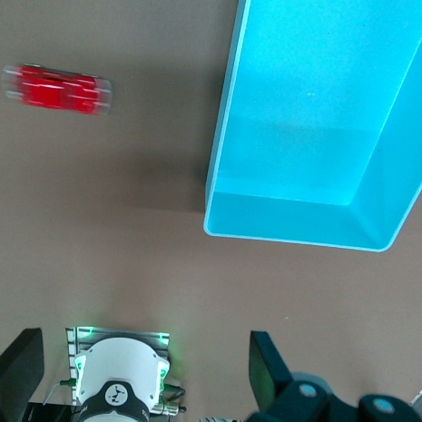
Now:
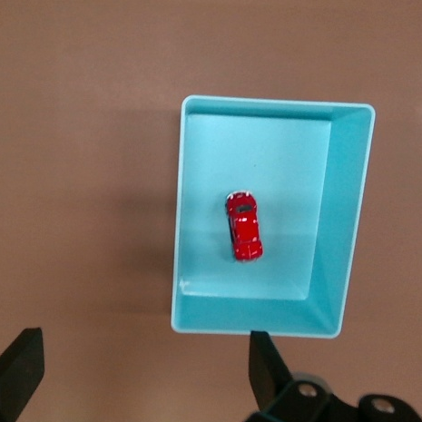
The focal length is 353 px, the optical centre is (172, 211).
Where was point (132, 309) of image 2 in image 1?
[154, 203]
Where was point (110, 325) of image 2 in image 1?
[128, 220]
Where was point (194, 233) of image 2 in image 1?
[240, 120]
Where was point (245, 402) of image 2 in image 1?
[262, 300]
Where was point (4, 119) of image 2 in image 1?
out of view
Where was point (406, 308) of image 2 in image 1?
out of view
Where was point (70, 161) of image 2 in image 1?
[83, 8]
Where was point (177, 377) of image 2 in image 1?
[196, 274]
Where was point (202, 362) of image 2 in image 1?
[225, 261]
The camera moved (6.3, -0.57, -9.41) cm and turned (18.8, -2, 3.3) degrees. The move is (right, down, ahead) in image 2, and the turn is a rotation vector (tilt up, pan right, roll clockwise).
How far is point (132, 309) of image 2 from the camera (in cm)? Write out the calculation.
Same point in image 1: (154, 203)
Lens distortion: small
Corrected for the turn = (154, 203) rotated by (-18.8, 2, -3.3) degrees = (169, 323)
Shift in x = 169 - 132 = 37 px
Pixels from centre = 169 - 172 = -3 px
Depth = (focal length · move right - pixels from centre · move ahead) / shift = (353 · 6.3 - (-3) · (-9.41)) / 37 = (2223.9 - 28.23) / 37 = 2195.67 / 37 = 59.3 cm
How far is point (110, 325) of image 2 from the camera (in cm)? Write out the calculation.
Same point in image 1: (128, 220)
Lens distortion: small
Corrected for the turn = (128, 220) rotated by (-18.8, 2, -3.3) degrees = (142, 343)
Shift in x = 142 - 110 = 32 px
Pixels from centre = 142 - 172 = -30 px
Depth = (focal length · move right - pixels from centre · move ahead) / shift = (353 · 6.3 - (-30) · (-9.41)) / 32 = (2223.9 - 282.3) / 32 = 1941.6 / 32 = 60.7 cm
